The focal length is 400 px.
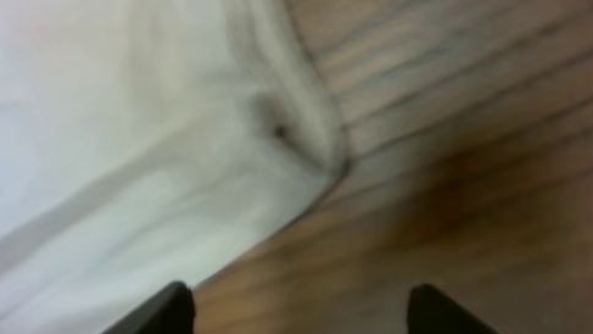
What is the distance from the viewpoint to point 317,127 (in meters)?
0.125

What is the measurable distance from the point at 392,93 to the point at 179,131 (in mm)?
74

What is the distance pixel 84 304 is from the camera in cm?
16.0

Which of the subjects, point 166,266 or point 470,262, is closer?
point 470,262

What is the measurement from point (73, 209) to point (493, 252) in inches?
5.97

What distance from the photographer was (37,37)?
0.504ft

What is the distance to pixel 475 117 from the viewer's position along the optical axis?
111 millimetres

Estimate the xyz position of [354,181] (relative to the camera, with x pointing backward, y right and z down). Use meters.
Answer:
(-0.123, 0.018, 0.004)

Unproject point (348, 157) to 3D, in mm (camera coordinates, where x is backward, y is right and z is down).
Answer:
(-123, 16, -3)

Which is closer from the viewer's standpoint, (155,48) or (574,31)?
(574,31)

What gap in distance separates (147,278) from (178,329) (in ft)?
0.233

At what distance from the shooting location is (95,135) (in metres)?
0.150

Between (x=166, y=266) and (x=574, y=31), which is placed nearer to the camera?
(x=574, y=31)

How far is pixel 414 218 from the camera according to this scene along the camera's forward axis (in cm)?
11.9

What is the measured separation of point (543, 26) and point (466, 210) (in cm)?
5.4

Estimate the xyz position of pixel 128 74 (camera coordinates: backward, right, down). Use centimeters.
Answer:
(-14.3, -6.1, -3.3)

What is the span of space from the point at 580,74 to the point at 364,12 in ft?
0.198

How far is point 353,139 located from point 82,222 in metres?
0.112

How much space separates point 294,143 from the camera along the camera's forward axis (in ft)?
0.417

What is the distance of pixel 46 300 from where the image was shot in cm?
16.6

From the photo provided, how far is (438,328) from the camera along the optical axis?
0.075 m
